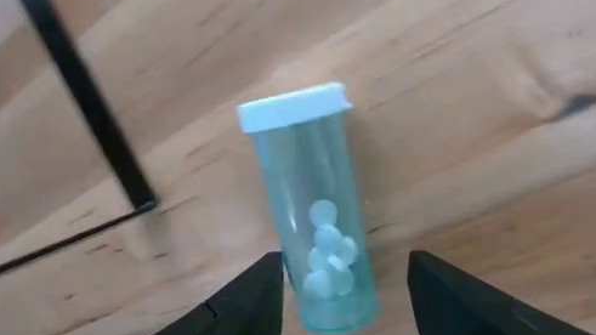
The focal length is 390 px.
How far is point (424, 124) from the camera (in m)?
0.105
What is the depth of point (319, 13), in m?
0.106
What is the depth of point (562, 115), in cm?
9.4
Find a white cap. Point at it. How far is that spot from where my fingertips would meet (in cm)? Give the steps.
Where the fingertips would meet: pixel (353, 266), depth ~ 10.9 cm
White cap: pixel (295, 107), depth ~ 9.5 cm
Forward = object depth - fingertip depth = 9.5 - 10.9 = -1.4 cm
Right of the fingertips ~ -1.5 cm
Down from the fingertips ~ -4.1 cm
Total distance = sqrt(forward**2 + right**2 + down**2) = sqrt((-1.4)**2 + (-1.5)**2 + (-4.1)**2) = 4.6 cm
